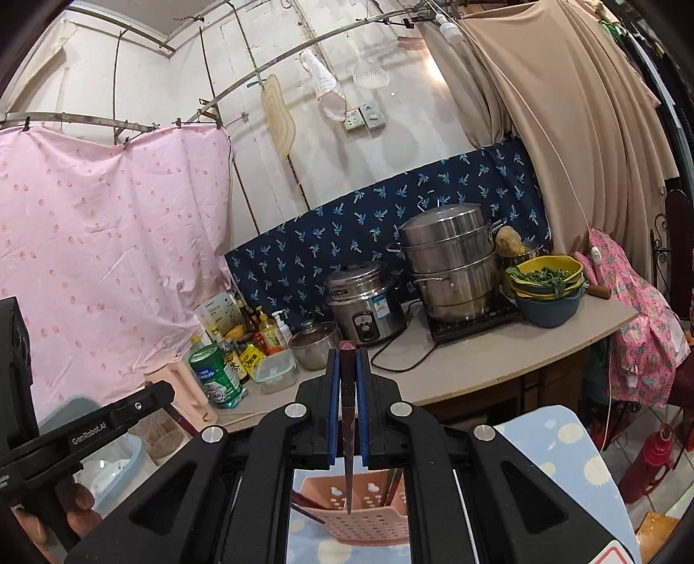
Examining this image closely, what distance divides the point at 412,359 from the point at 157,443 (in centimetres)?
79.6

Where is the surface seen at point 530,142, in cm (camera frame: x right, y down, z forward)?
(68.6, -56.3, 72.3)

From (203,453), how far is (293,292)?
1.207 meters

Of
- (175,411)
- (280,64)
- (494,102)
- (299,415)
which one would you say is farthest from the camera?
(280,64)

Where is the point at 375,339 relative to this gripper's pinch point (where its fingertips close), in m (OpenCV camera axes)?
(0.089, 0.125, 0.753)

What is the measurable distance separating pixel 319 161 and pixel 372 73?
0.473 metres

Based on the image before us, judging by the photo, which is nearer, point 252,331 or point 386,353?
point 386,353

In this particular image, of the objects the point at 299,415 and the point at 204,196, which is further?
the point at 204,196

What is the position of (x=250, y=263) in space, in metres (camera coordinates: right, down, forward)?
(-0.464, -0.129, 1.208)

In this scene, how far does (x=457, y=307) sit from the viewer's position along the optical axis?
731 millimetres

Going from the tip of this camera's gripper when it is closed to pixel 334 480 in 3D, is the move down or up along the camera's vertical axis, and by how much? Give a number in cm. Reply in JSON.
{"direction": "down", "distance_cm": 24.0}

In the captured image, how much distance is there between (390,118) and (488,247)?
0.755m

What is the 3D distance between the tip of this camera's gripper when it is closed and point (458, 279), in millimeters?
638

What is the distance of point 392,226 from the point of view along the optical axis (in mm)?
1040

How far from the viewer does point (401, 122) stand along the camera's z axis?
3.321 ft

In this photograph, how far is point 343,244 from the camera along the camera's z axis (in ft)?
3.599

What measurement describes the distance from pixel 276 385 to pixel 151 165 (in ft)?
3.305

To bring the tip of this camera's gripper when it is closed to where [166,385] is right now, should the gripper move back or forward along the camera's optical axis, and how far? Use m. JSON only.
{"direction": "forward", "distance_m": 0.033}

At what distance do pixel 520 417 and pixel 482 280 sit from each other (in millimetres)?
401

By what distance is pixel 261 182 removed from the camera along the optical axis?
1182 mm

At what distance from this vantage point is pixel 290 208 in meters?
1.198

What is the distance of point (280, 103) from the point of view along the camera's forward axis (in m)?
0.821

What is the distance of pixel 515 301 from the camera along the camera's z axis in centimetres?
69.5

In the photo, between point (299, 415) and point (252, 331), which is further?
point (252, 331)

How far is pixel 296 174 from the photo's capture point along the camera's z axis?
3.767ft

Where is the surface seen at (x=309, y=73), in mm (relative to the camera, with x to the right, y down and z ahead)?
(-156, -862, 797)

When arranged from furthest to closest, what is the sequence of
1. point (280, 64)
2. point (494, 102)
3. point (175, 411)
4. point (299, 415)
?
point (280, 64), point (494, 102), point (175, 411), point (299, 415)
